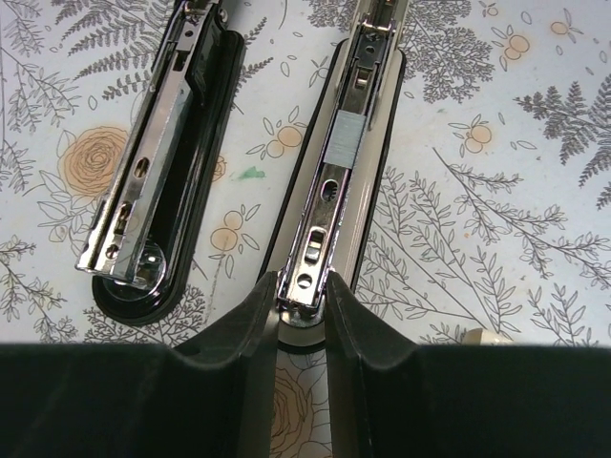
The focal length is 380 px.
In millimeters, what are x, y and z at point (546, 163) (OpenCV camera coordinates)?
(115, -33, 177)

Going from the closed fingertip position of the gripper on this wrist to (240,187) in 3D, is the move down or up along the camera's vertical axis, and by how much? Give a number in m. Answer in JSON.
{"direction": "up", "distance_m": 0.041}

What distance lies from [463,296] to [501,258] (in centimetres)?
2.5

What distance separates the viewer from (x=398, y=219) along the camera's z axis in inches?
6.84

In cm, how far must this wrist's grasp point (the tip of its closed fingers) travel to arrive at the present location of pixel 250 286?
3.1

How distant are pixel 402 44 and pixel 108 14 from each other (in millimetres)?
170

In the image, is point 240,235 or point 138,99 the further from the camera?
point 138,99

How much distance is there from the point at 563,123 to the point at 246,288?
173mm

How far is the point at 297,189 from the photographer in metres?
0.176

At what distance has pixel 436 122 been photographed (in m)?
0.186

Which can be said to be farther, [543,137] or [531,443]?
[543,137]

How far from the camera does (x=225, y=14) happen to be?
18.1cm

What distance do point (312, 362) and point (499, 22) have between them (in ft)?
0.663

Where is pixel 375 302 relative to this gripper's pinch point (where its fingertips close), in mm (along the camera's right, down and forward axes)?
(32, 11, 15)

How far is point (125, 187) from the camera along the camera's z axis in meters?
0.152

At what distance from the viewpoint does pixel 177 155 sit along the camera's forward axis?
0.566ft

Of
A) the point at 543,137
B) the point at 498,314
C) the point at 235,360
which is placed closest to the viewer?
the point at 235,360

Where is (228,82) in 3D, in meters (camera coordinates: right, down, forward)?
(-0.039, -0.077, 0.191)

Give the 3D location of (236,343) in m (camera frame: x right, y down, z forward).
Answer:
(-0.015, 0.023, 0.079)

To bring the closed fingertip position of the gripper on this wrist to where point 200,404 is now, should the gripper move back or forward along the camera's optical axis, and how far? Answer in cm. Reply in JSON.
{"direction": "back", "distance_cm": 10.0}

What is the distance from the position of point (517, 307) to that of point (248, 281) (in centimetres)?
11.8

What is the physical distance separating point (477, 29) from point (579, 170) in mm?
92

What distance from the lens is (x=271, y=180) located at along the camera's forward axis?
7.17 inches

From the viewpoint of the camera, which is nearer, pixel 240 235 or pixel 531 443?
pixel 531 443

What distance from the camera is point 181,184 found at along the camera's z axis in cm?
17.1

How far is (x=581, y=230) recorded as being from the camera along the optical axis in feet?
0.550

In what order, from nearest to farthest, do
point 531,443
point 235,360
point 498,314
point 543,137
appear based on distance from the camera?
1. point 531,443
2. point 235,360
3. point 498,314
4. point 543,137
